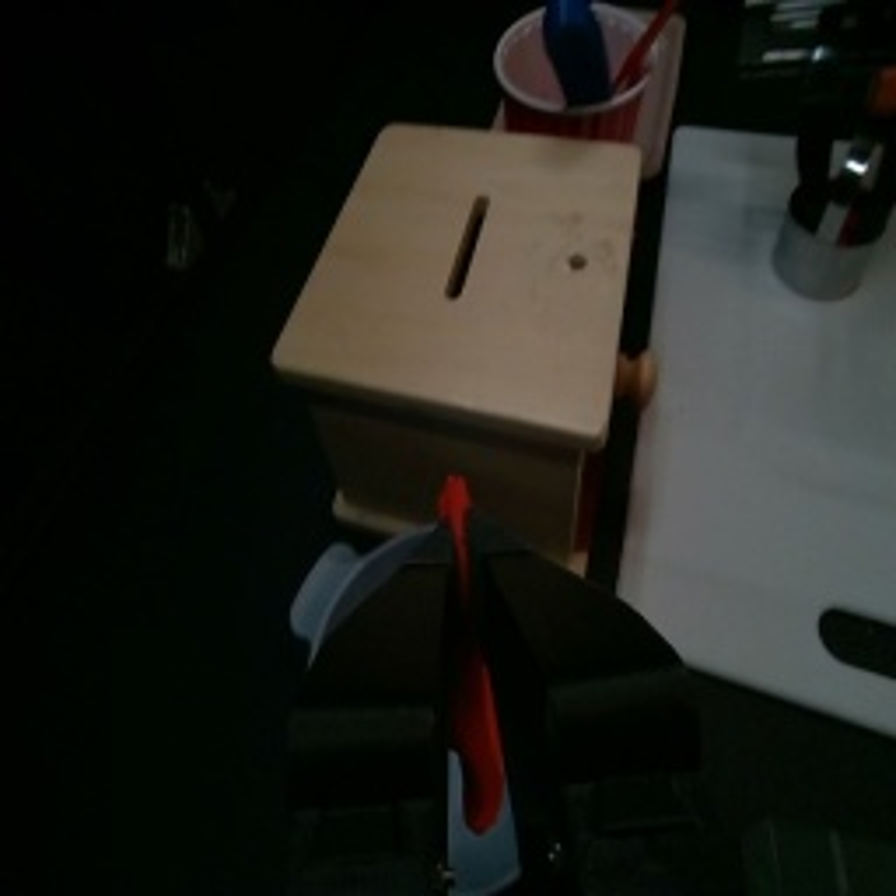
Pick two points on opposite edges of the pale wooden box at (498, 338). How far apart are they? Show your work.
True size ≈ 15.5 cm
Opposite edges: (297, 305), (614, 358)
Apparent size = sqrt((614 - 297)^2 + (358 - 305)^2) = 321 px
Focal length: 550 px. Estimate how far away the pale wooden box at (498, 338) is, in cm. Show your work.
Distance from the camera = focal length * true size / apparent size = 550 * 15.5 / 321 = 26.6 cm
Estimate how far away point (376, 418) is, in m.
0.268
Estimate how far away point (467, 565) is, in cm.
12.3
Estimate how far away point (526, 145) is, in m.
0.313
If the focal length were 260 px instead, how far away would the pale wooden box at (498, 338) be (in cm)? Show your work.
Distance from the camera = focal length * true size / apparent size = 260 * 15.5 / 321 = 12.6 cm
